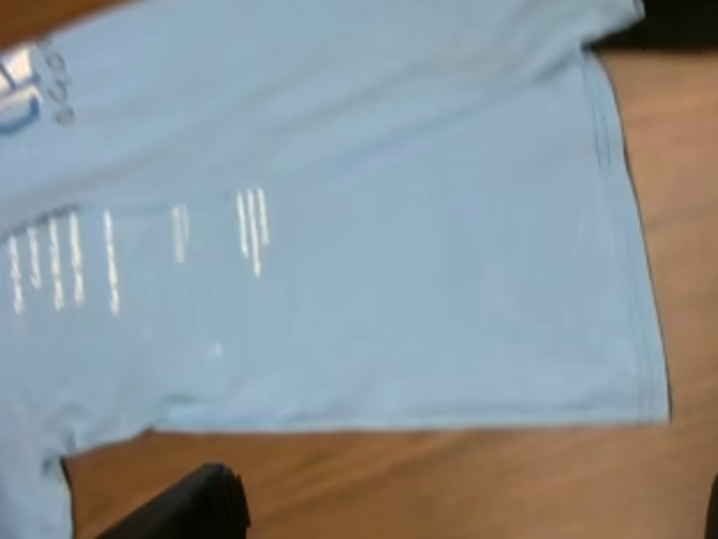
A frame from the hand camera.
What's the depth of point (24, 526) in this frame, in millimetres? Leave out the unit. 613
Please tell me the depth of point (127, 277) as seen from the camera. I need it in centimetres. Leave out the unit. 58.4
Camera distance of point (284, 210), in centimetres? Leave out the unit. 52.8
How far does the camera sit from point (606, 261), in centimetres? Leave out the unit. 43.0
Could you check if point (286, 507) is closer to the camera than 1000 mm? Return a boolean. True
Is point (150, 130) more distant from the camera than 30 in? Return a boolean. False
